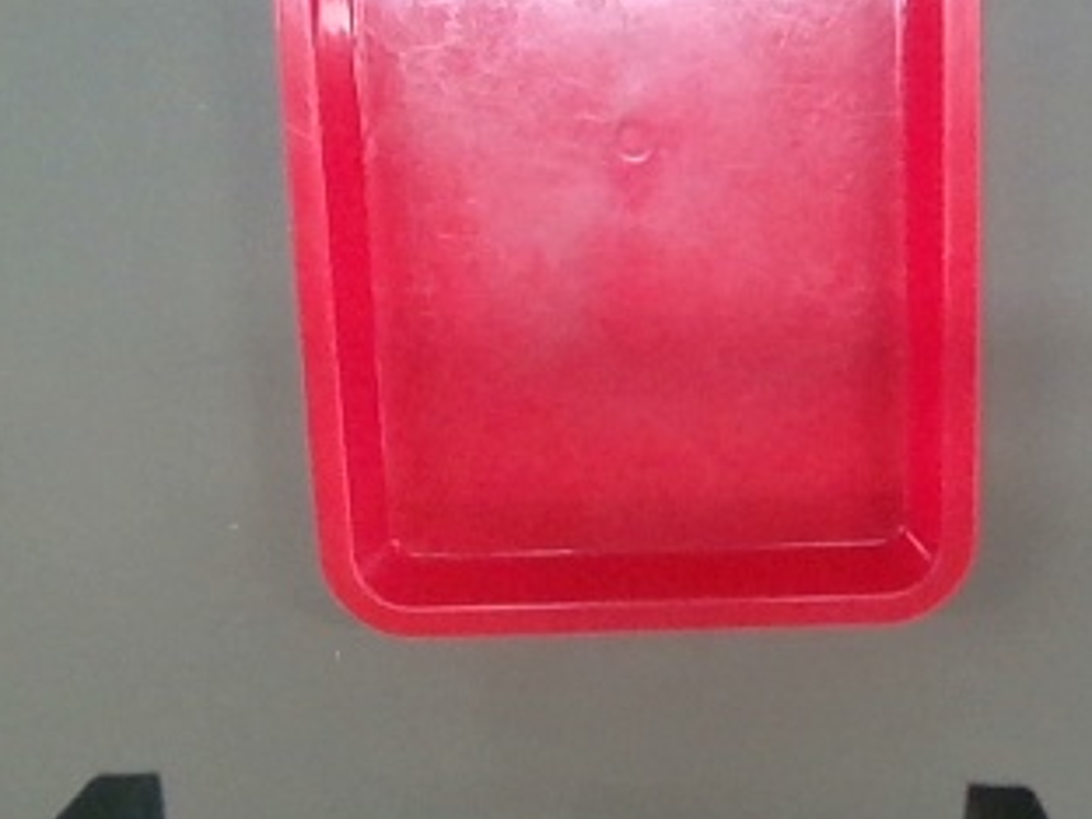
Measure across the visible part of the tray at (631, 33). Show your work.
Actual size: about 26.2 cm
Edge pixels: (294, 214), (976, 185)
Size in the image = sqrt((976 - 294)^2 + (214 - 185)^2) = 683 px
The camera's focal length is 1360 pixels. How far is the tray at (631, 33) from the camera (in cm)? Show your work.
Depth = focal length * actual size / size in the image = 1360 * 26.2 / 683 = 52.2 cm
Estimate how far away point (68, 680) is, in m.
0.588
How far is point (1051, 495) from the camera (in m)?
0.569
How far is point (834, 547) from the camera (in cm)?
57.0
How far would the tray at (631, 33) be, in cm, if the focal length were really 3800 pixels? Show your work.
Depth = focal length * actual size / size in the image = 3800 * 26.2 / 683 = 145.8 cm
